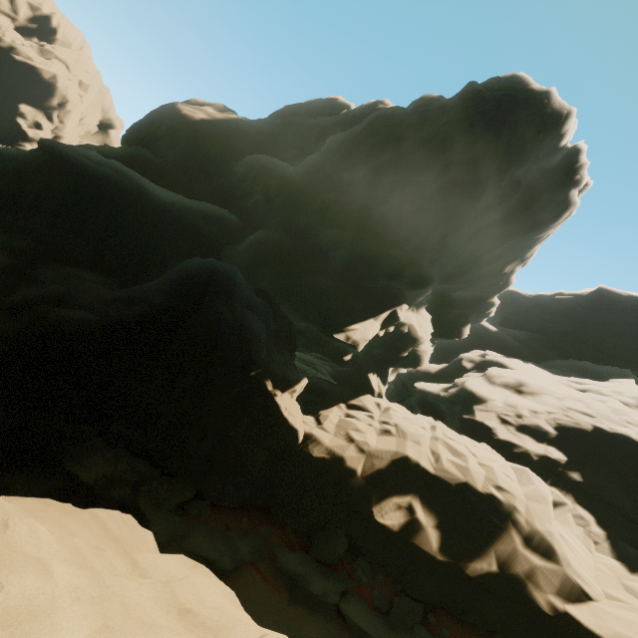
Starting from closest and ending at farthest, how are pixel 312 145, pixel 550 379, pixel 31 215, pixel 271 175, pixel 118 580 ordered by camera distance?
1. pixel 118 580
2. pixel 31 215
3. pixel 271 175
4. pixel 550 379
5. pixel 312 145

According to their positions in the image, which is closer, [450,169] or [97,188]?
[97,188]

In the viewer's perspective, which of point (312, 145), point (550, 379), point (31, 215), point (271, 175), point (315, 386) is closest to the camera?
point (31, 215)

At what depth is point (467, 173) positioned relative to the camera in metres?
21.0

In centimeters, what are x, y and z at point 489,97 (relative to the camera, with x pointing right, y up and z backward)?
(1194, 1549, -2228)

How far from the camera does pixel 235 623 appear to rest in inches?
119

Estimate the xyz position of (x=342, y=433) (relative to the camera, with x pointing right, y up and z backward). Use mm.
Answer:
(1147, -5588, -15617)

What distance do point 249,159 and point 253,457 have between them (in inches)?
885

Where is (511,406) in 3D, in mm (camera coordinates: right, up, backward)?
(12557, -5678, -20766)

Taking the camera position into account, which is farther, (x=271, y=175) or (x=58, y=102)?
(x=58, y=102)

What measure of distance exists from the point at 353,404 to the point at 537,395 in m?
14.2

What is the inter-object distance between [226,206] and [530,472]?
2701 centimetres

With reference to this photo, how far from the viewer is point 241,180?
85.8 feet

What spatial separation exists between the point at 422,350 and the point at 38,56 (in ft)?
271

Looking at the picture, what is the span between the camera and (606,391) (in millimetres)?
25062

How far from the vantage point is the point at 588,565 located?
510 inches

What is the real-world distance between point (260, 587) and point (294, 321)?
12114mm

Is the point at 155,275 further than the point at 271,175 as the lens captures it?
No

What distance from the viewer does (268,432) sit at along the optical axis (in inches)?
580

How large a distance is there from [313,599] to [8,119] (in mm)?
91257

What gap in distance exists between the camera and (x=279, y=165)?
979 inches

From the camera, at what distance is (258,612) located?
1103 cm

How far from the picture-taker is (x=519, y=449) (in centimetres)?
1752
